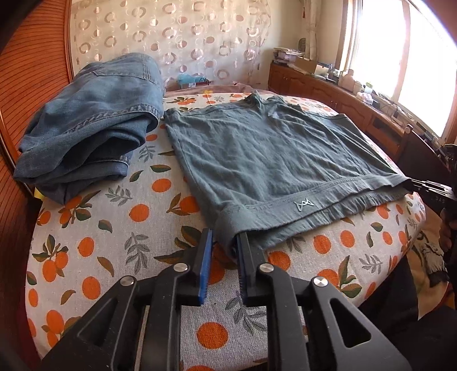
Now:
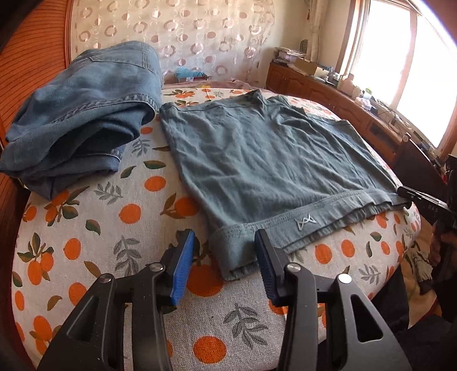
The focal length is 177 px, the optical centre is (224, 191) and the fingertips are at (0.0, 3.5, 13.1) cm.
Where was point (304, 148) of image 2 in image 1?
[300, 141]
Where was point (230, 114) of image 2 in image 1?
[229, 116]
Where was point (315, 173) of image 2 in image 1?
[311, 162]
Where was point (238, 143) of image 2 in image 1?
[238, 141]
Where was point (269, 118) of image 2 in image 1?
[266, 116]
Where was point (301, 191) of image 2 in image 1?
[297, 179]
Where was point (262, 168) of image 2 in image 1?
[261, 161]
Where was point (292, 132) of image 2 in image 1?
[289, 127]
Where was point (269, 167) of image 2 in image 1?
[268, 160]
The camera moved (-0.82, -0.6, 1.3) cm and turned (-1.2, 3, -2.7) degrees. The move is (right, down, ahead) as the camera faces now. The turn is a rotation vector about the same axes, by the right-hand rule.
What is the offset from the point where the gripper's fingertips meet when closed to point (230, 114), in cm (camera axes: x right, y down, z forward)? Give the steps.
Same point in image 1: (229, 116)
Lens distortion: small
Corrected for the turn = (229, 116) rotated by (1.2, -3, 2.7) degrees = (223, 112)
Parallax in x = 223 − 230 = -7 px, too small to triangulate
Depth by eye ≈ 25.7 cm
Right of the camera ≈ 1.0 cm
Down from the camera ≈ -12.0 cm
Offset = (right, down, depth) − fingertips = (1.0, -12.0, 25.7) − (0.0, 3.5, 13.1) = (1.0, -15.5, 12.6) cm
Between the fingers? no
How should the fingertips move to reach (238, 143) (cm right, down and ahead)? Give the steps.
Same point in image 1: (238, 141)
Lens distortion: small
Corrected for the turn = (238, 141) rotated by (1.2, -3, 2.7) degrees = (231, 138)
Parallax in x = 231 − 238 = -7 px, too small to triangulate
Depth by eye ≈ 20.5 cm
Right of the camera ≈ 1.7 cm
Down from the camera ≈ -5.8 cm
Offset = (right, down, depth) − fingertips = (1.7, -5.8, 20.5) − (0.0, 3.5, 13.1) = (1.7, -9.3, 7.4) cm
Between the fingers? no
